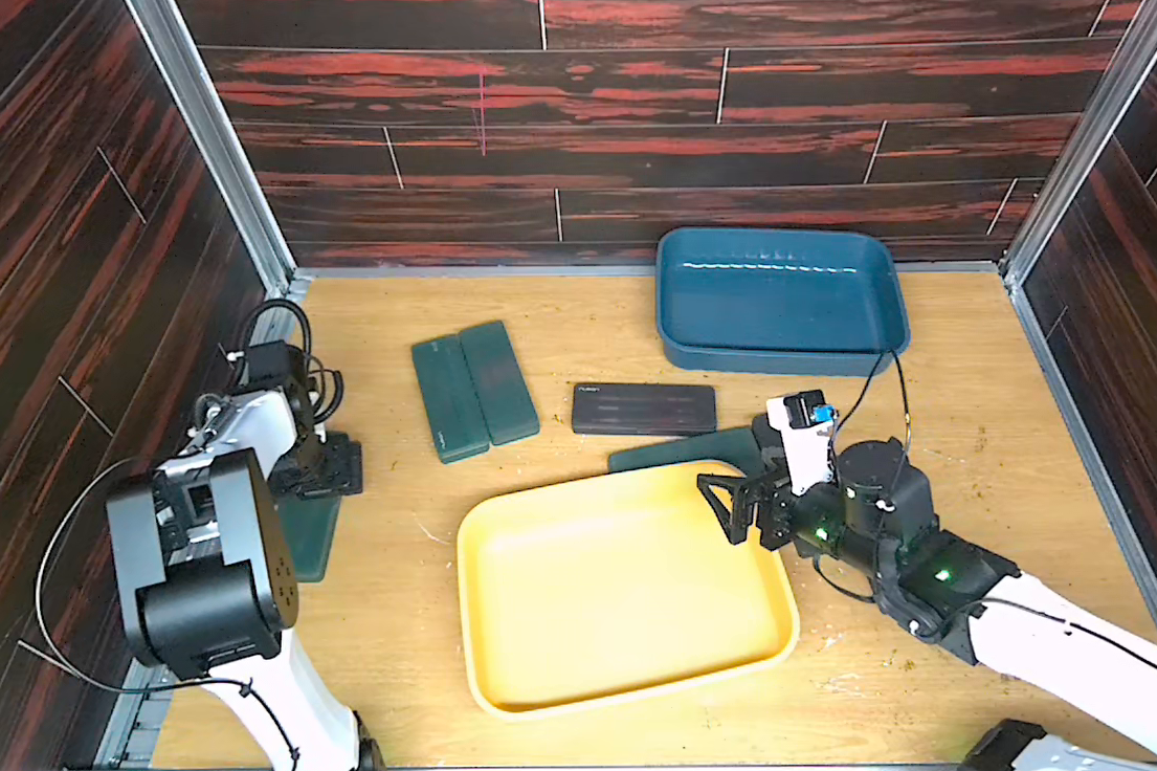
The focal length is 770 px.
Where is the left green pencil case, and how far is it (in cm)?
(452, 403), 104.4 cm
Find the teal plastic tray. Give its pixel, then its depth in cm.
(795, 304), 121.2 cm
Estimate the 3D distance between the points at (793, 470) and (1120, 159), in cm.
68.5
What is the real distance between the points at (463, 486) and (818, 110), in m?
0.685
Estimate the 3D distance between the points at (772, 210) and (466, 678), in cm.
76.4
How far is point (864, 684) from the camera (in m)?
0.838
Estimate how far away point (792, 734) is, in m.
0.807
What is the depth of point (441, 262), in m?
1.258
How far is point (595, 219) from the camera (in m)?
1.179
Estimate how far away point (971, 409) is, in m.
1.062
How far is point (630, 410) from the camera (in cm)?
104.1
